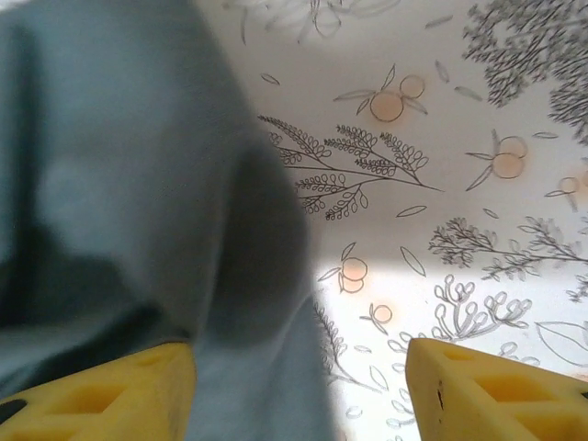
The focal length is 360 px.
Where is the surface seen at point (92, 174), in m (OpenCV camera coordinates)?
(-0.069, -0.016, 0.121)

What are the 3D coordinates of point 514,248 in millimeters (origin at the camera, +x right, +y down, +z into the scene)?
(79, 10, 129)

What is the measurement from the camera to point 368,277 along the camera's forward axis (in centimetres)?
13.4

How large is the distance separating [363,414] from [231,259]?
0.264 ft

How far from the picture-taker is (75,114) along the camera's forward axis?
4.77 inches

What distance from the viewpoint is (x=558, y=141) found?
0.125 meters

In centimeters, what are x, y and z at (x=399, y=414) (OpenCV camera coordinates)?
(4.0, 7.6, 13.8)

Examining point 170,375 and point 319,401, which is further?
point 319,401

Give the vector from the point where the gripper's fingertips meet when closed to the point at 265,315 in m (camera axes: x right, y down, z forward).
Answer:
(-0.012, -0.001, 0.037)

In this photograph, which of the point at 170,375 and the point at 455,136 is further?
the point at 455,136

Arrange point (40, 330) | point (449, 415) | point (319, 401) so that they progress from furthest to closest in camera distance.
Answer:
point (319, 401) > point (40, 330) > point (449, 415)

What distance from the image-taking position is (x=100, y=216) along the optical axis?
121 millimetres

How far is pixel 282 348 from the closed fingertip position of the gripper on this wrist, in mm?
42

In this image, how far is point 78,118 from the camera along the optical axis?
121 mm

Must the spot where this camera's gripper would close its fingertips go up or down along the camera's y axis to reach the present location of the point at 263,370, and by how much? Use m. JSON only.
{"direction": "down", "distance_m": 0.020}

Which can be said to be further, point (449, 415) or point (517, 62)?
point (517, 62)

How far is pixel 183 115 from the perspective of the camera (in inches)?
4.83

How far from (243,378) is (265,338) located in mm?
17

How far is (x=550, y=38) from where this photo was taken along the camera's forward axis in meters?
0.121

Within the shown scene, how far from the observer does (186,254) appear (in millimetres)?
121

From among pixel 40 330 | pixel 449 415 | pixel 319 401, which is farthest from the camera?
pixel 319 401

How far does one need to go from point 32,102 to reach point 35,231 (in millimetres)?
44

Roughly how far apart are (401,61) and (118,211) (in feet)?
0.364

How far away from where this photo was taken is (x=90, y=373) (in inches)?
2.90

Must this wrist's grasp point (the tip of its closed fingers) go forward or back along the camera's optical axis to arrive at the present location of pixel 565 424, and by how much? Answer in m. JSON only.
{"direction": "back", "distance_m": 0.035}

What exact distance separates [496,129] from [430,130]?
23 millimetres

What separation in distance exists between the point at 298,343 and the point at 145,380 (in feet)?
0.240
